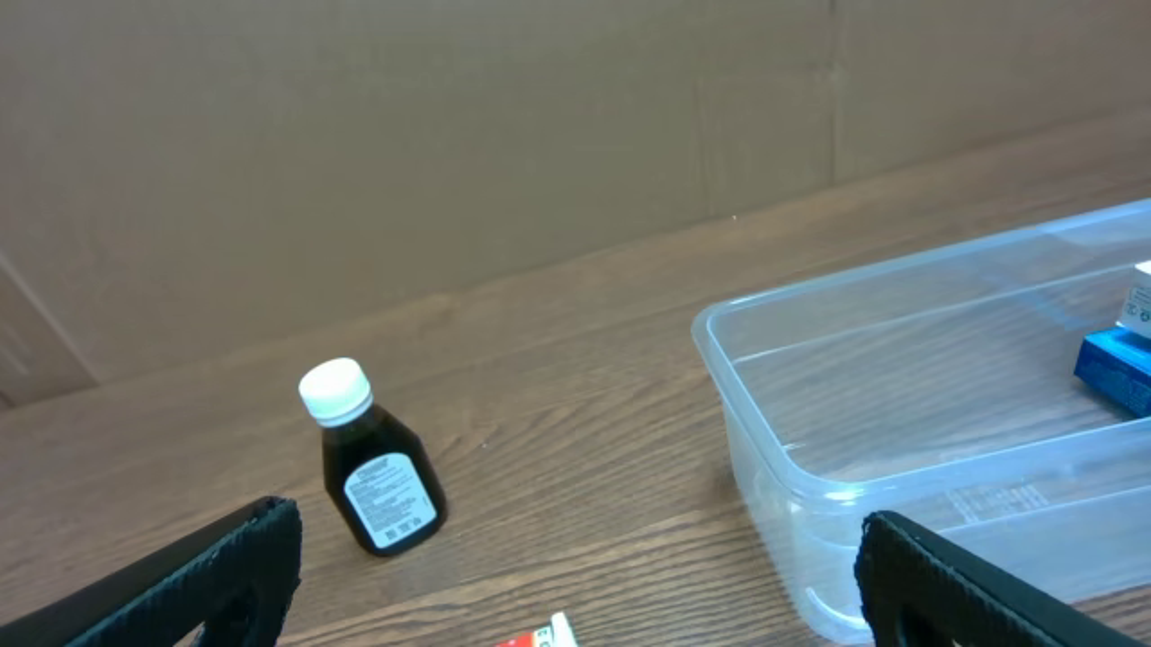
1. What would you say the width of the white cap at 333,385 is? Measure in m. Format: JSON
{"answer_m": 0.029}
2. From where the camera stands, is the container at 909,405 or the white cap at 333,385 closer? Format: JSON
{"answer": "white cap"}
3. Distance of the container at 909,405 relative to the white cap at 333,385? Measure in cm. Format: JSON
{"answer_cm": 31.1}
